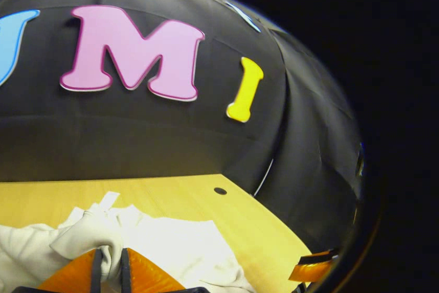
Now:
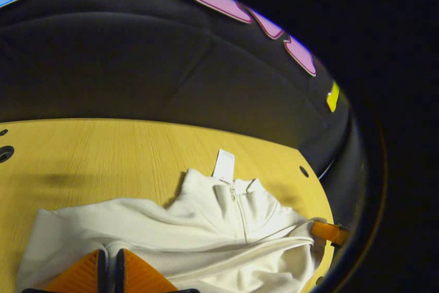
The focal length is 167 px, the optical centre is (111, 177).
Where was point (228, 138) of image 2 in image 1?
[121, 182]
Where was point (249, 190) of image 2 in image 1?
[124, 212]
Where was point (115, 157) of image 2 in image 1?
[36, 202]
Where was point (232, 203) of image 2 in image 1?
[102, 220]
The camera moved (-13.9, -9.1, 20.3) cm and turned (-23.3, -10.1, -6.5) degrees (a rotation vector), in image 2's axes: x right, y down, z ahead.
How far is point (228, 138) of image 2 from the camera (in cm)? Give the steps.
Same point in image 1: (121, 182)
Lens distortion: too large to triangulate
Depth by eye ≈ 31.9 cm
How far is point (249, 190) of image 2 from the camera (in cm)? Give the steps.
Same point in image 1: (124, 212)
Lens distortion: too large to triangulate
Depth by eye ≈ 22.4 cm
